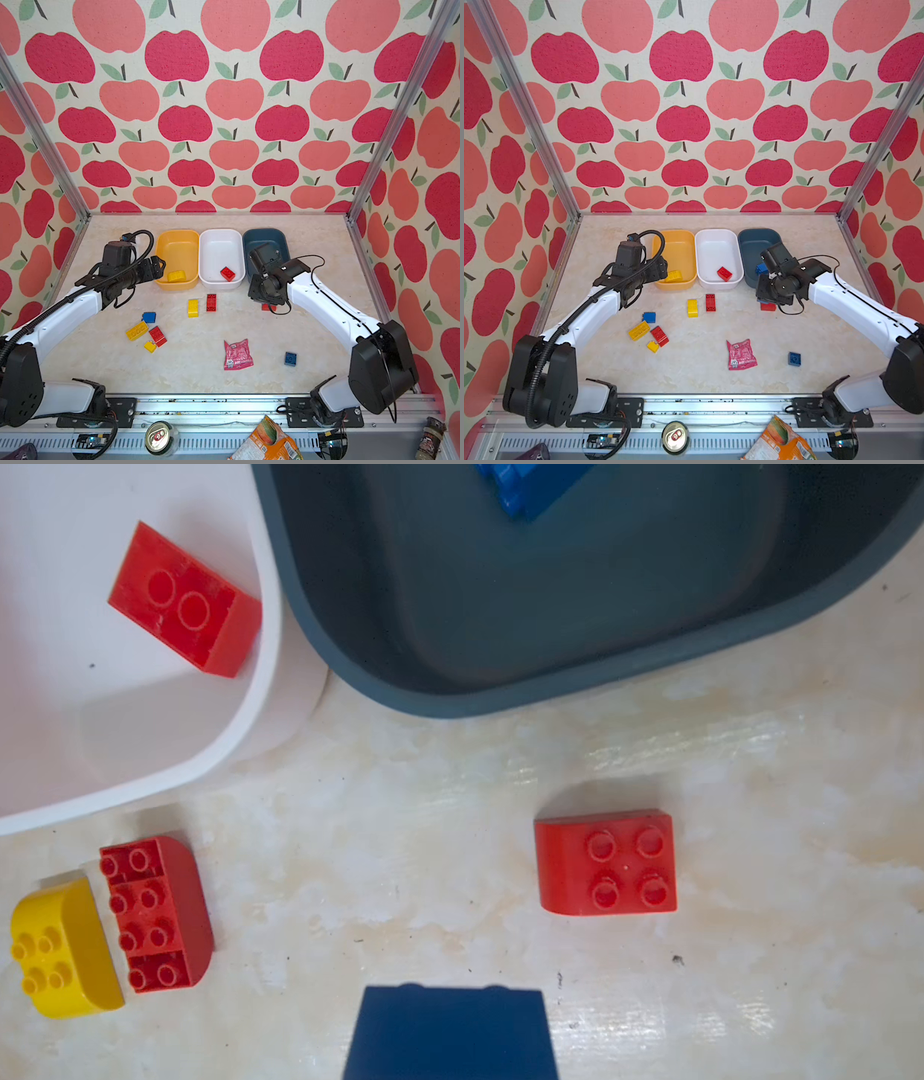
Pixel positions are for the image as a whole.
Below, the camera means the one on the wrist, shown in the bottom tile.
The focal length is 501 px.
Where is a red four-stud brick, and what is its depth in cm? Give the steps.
Position in the image: (605, 864)
Opposite edges: (537, 869), (675, 860)
Size in the image = √((675 - 537)² + (869 - 860)²) = 138 px
Actual size ≈ 4.8 cm
Distance = focal length × actual size / size in the image = 501 × 4.8 / 138 = 17.4 cm
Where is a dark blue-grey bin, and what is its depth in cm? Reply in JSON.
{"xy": [345, 658], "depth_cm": 13.5}
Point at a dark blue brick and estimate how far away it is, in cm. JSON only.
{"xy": [450, 1075], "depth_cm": 6.8}
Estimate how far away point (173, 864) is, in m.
0.220
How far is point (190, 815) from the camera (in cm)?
23.1
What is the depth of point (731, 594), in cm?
16.8
